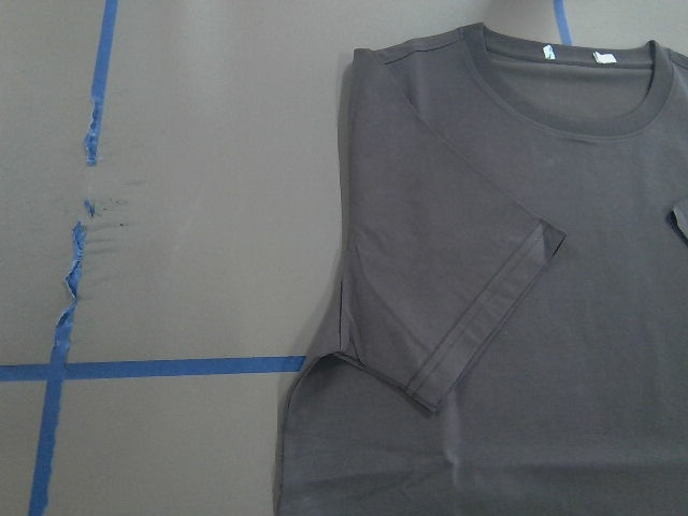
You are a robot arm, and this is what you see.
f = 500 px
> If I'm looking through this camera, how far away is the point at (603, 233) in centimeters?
38.8 cm
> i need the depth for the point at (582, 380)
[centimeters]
34.3 cm
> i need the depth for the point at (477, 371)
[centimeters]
33.5 cm
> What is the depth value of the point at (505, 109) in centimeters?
42.1 cm
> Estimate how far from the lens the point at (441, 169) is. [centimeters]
39.0 cm
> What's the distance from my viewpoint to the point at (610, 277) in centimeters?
37.5 cm
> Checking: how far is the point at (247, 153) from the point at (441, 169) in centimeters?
14.9 cm
